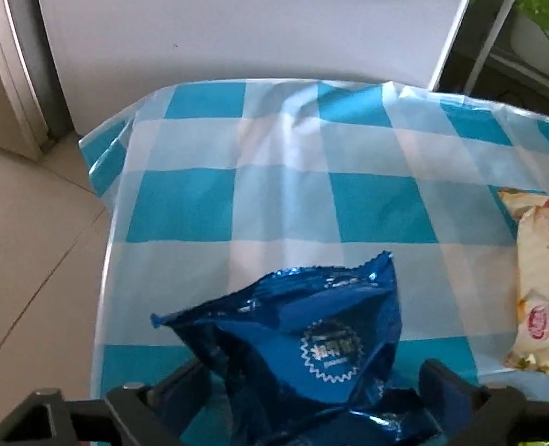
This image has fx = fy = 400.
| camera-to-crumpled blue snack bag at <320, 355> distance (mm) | 116 |
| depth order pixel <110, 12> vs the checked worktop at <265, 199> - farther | pixel <110, 12> |
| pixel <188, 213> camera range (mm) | 213 |
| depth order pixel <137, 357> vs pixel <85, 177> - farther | pixel <85, 177> |
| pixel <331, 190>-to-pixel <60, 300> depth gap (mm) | 251 |
